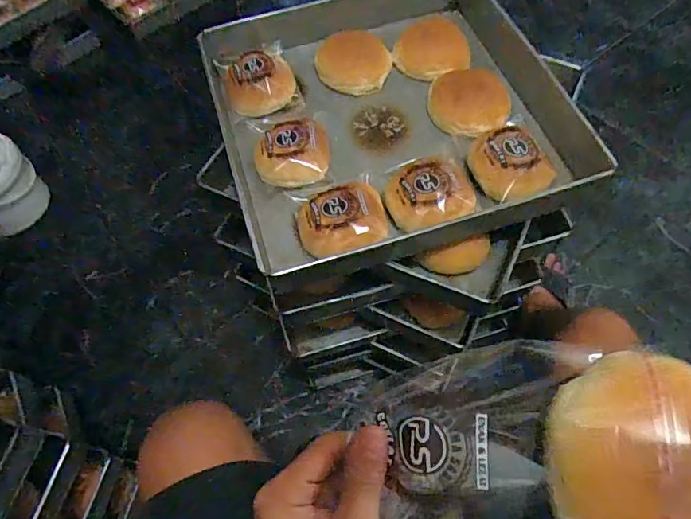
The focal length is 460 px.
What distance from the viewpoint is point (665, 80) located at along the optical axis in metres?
1.225

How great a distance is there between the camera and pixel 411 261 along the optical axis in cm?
55.9

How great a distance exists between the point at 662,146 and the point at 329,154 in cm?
99.5

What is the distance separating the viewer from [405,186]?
53.2 centimetres

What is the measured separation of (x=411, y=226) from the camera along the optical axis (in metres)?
0.520

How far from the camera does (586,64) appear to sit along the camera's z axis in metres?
1.324

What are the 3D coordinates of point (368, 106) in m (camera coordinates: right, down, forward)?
(0.033, -0.213, 0.644)

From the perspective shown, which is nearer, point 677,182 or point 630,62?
point 677,182

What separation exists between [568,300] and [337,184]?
0.674m

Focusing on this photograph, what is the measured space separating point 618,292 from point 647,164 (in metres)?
0.372

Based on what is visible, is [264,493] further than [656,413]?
Yes

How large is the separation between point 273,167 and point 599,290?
2.641 feet

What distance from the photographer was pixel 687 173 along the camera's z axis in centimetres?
109.6

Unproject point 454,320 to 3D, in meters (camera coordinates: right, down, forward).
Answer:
(0.157, 0.088, 0.668)

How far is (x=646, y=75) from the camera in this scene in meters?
1.252

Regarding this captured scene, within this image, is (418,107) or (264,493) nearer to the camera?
(264,493)

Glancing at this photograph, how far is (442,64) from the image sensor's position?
2.164ft

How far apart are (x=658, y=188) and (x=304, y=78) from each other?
37.64 inches

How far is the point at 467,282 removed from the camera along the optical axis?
1.913 ft

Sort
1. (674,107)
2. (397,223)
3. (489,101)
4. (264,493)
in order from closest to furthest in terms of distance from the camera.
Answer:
1. (264,493)
2. (397,223)
3. (489,101)
4. (674,107)

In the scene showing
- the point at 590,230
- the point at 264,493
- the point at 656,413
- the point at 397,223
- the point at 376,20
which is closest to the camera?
the point at 656,413

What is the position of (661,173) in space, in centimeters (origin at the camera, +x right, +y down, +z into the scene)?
(77.6, -21.2, 113.7)

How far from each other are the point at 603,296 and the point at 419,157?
2.178ft
